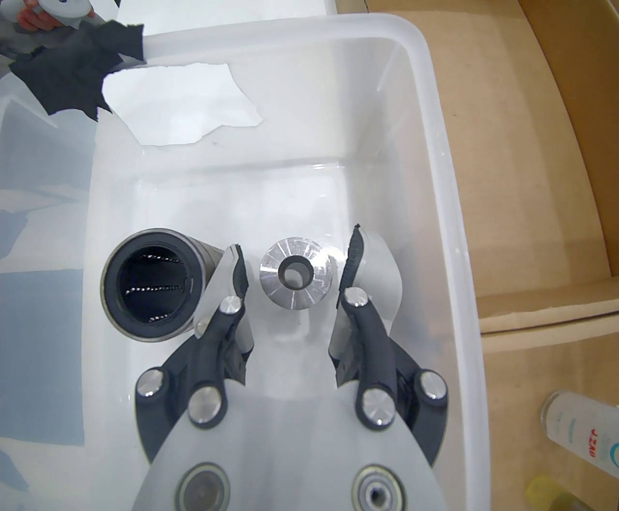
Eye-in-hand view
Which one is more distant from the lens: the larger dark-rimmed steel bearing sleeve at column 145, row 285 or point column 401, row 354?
larger dark-rimmed steel bearing sleeve at column 145, row 285
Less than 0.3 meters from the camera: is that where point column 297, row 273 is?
Yes
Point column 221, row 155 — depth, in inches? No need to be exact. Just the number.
7
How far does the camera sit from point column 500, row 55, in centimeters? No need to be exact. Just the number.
19
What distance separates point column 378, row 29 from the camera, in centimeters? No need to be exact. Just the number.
9
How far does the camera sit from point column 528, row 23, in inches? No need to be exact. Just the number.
8
